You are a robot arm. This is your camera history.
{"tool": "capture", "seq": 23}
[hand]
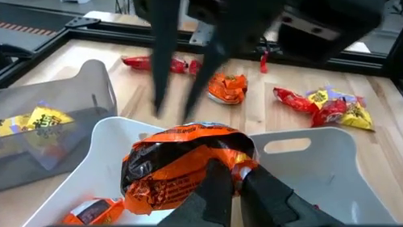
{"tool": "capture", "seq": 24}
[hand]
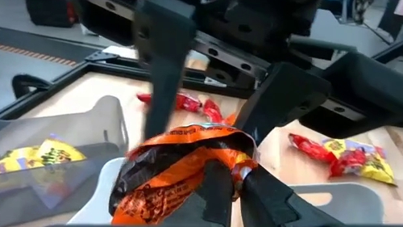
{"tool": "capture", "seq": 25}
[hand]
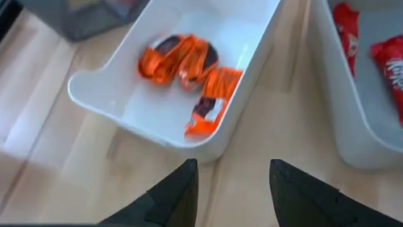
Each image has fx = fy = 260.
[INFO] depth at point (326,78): 24 centimeters
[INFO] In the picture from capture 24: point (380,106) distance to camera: 13 centimeters
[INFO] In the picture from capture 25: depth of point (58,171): 28 centimeters
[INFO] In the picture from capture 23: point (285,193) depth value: 7 centimeters
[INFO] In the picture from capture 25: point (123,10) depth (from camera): 33 centimeters
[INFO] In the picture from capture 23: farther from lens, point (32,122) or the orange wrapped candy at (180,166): point (32,122)
